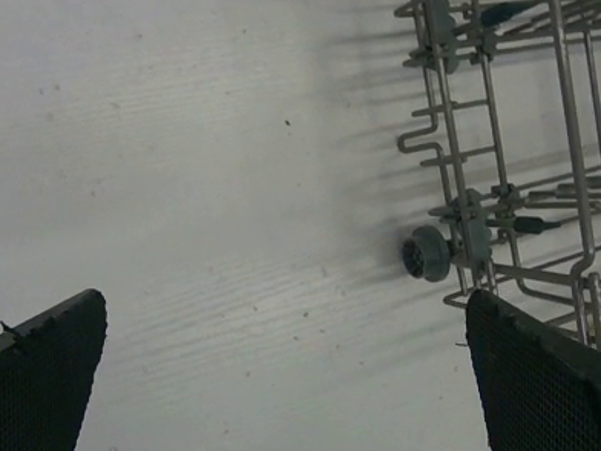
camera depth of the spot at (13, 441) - 10.5 centimetres
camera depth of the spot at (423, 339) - 40.7 centimetres
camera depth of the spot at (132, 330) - 33.7 centimetres
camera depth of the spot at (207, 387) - 35.5 centimetres
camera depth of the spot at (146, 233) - 33.8 centimetres
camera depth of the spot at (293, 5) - 36.1 centimetres
